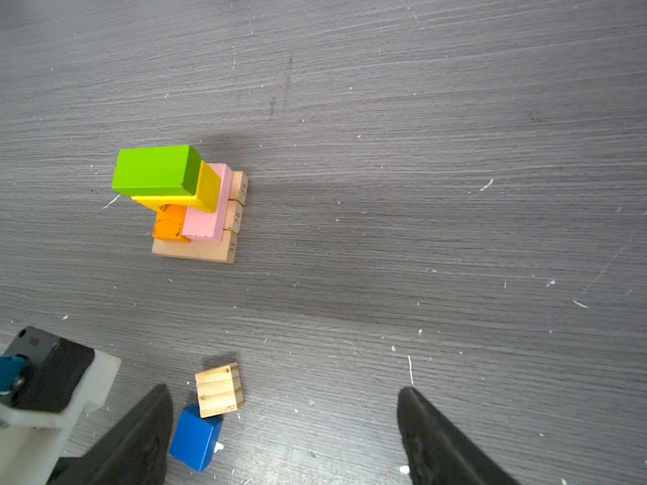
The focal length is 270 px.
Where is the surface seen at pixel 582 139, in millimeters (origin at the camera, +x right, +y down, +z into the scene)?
(178, -68, 219)

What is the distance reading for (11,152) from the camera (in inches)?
11.60

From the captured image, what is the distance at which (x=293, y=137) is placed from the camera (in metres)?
0.248

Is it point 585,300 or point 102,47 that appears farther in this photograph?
point 102,47

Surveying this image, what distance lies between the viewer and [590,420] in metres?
0.181

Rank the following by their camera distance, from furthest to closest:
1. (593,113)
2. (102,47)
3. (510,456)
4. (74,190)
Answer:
(102,47) → (74,190) → (593,113) → (510,456)

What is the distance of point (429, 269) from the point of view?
0.209 m

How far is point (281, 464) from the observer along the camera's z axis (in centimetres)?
18.9

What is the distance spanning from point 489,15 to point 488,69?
0.161 feet

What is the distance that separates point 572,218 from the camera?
0.681 ft

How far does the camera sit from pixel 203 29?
29.4 cm

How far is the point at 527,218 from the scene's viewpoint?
0.211m

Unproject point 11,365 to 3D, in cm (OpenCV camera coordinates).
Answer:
(-15.5, 5.7, 11.4)

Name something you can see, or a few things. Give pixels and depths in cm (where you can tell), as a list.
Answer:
- blue block (195, 437): 18.5 cm
- tower (187, 205)

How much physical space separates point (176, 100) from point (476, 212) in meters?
0.302

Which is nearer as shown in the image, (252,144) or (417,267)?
(417,267)

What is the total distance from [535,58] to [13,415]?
0.392 m

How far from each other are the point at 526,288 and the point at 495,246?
3.0 centimetres
